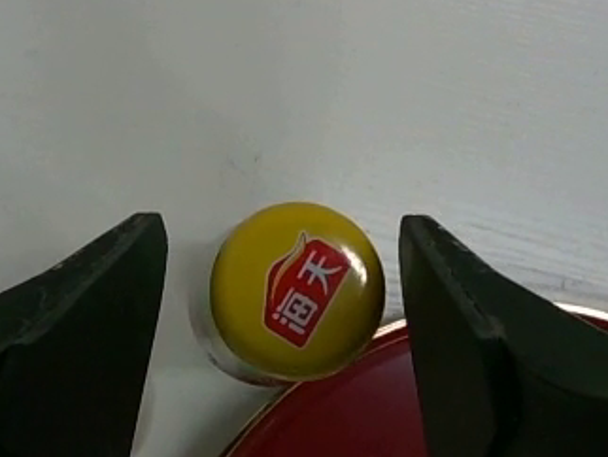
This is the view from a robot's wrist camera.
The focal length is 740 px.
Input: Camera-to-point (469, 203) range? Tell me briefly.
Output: Estimated at 33.9 centimetres.
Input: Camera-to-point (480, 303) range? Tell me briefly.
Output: Estimated at 9.7 centimetres.
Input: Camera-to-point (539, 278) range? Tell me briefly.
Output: Estimated at 33.8 centimetres.
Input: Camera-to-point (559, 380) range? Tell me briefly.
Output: Estimated at 6.8 centimetres.
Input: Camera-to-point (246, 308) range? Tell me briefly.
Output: Estimated at 13.7 centimetres.
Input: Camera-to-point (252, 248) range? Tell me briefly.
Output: Estimated at 13.9 centimetres.
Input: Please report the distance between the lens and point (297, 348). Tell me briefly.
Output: 13.7 centimetres or so.
